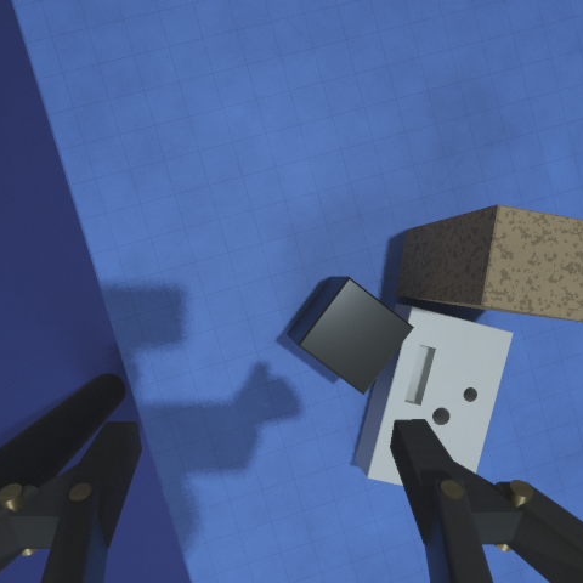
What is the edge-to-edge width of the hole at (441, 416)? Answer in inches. 0.4 inches.
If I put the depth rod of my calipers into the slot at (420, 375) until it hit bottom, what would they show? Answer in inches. 0.3 inches.
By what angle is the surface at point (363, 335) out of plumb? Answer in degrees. 90 deg.
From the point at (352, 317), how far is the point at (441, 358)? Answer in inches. 2.8 inches.
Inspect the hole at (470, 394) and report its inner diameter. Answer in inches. 0.4 inches.
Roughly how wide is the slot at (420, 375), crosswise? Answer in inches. 0.4 inches.
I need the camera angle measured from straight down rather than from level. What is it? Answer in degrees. 8 deg.
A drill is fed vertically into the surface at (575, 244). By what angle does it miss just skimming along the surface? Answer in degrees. 90 deg.
